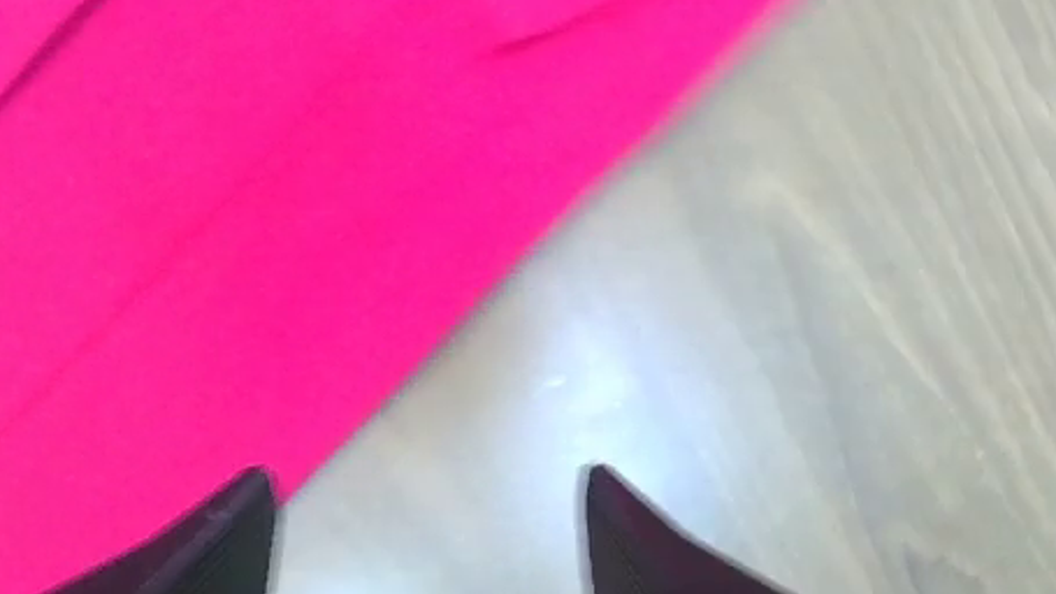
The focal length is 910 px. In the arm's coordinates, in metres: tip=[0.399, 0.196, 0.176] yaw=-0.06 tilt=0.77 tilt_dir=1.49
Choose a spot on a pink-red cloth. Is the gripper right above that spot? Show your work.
Pink-red cloth: at (138, 124)
Going straight down, the gripper lands at: (431, 376)
Offset right in the image ≈ -0.092 m
Offset up in the image ≈ 0.083 m
Image right, in the arm's axes = (cos(yaw), sin(yaw)) = (cos(-0.06), sin(-0.06)) = (0.998, -0.060)
Image up, in the arm's axes = (-sin(yaw), cos(yaw)) = (0.060, 0.998)
Move = offset right · image right + offset up · image up = -0.092 · (0.998, -0.060) + 0.083 · (0.060, 0.998) = (-0.087, 0.088) m
Goal = tip + move = (0.399, 0.196) + (-0.087, 0.088) = (0.312, 0.284) m
Length of the move = √((-0.087)² + 0.088²) = 0.124 m
Lined up (within 0.02 m)? 0.124 ≥ 0.02, so no
